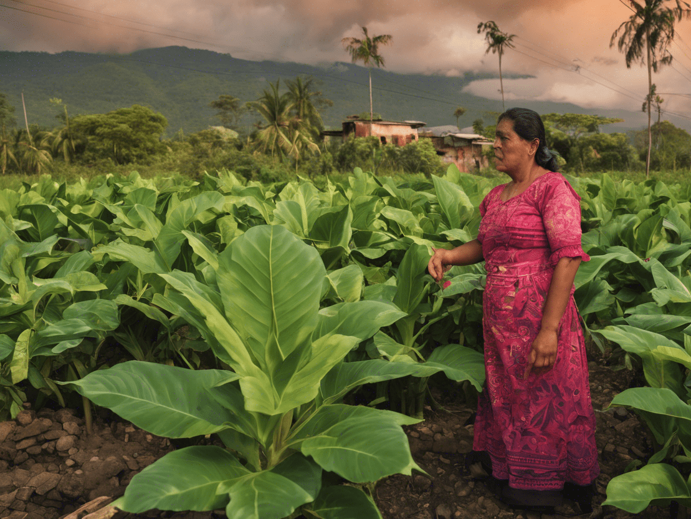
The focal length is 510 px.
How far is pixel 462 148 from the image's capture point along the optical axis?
197ft

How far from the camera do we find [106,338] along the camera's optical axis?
7.81ft

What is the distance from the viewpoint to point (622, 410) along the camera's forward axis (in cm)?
244

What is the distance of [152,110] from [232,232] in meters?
75.8

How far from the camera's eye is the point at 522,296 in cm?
190

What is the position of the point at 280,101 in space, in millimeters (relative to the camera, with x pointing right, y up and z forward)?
(-6594, 16056, 52350)

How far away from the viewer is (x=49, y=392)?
7.13 feet

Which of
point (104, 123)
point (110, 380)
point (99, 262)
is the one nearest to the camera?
point (110, 380)

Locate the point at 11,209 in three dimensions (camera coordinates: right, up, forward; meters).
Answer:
(-2.23, 0.33, 3.47)

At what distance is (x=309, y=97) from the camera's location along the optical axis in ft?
197

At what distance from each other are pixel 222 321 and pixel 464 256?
48.5 inches

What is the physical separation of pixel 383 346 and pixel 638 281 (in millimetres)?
1481

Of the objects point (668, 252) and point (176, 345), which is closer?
point (176, 345)

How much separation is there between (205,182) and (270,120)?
49698 mm

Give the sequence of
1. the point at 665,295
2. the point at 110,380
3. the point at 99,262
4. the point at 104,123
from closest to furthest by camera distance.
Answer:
the point at 110,380
the point at 665,295
the point at 99,262
the point at 104,123

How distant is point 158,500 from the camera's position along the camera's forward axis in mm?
1055

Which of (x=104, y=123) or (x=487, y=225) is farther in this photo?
(x=104, y=123)

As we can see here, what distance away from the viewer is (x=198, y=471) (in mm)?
1184

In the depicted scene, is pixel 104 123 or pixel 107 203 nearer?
pixel 107 203

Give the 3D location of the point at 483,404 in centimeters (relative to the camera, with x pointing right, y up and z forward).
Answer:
(57, -60, 210)

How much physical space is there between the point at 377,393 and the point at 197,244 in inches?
40.6

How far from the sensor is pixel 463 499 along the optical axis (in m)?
1.93

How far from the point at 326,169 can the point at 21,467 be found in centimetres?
3001
